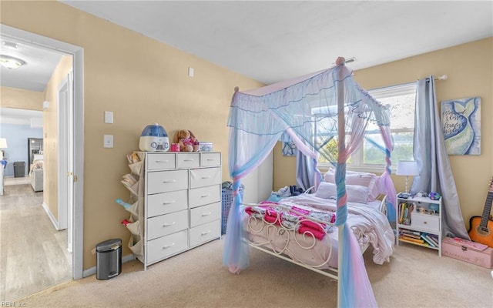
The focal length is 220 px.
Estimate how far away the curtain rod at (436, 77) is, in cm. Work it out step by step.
Endpoints: (427, 77), (447, 77)
Real span ~ 28.9 cm
Span in pixels = 447 - 427 = 20 px
Depth = focal length * real span / span in pixels = 220 * 28.9 / 20 = 317.9 cm
